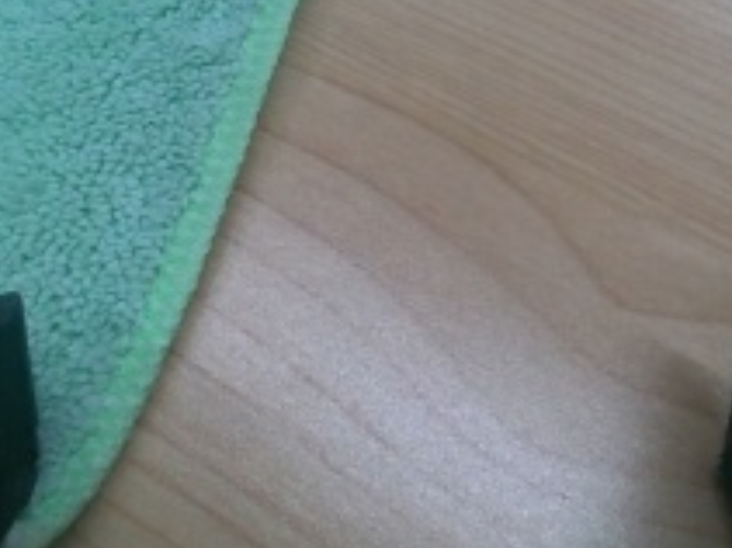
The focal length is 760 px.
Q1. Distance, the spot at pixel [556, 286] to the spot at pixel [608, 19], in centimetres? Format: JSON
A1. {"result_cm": 5.1}

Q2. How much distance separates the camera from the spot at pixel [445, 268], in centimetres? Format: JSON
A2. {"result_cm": 11.0}

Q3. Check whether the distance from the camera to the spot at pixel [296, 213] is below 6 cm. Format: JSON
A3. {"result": false}

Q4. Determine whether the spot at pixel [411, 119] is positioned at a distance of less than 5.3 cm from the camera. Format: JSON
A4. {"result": false}

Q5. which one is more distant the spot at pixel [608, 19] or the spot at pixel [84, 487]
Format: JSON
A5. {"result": "spot at pixel [608, 19]"}

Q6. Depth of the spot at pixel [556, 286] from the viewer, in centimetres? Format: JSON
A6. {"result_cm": 11.0}

